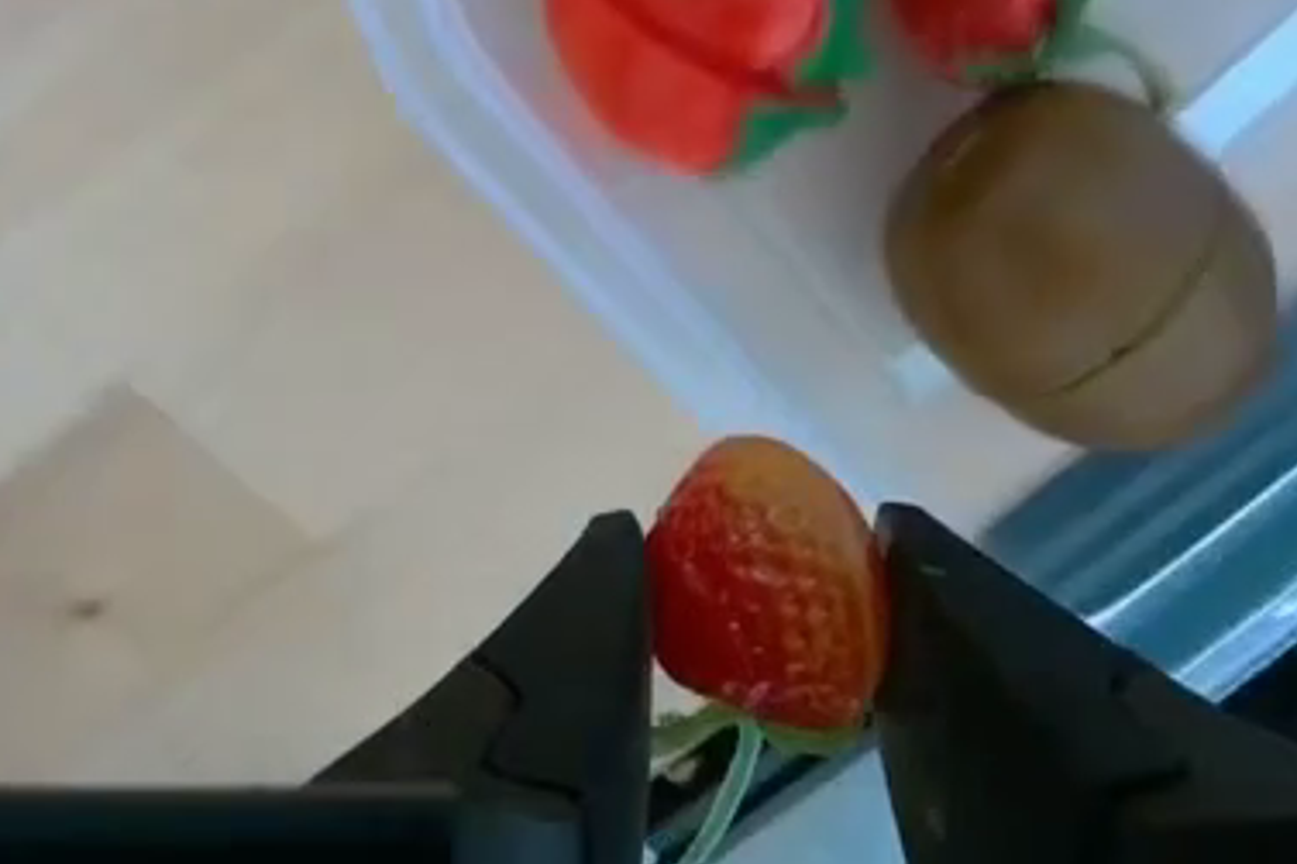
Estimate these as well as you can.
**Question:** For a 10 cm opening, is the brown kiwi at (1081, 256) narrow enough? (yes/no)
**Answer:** yes

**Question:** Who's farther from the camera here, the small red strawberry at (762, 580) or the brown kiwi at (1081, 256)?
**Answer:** the brown kiwi

